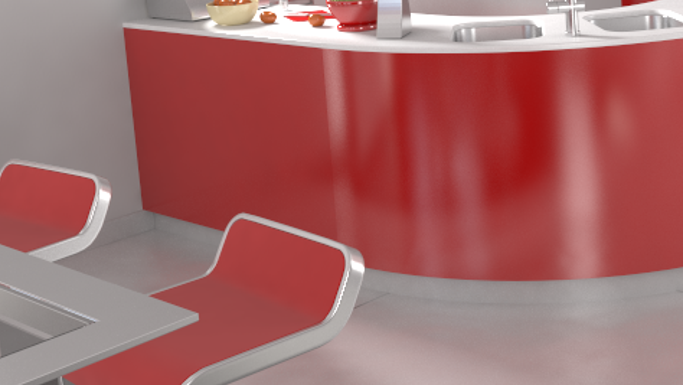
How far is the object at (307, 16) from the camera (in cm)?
501.0
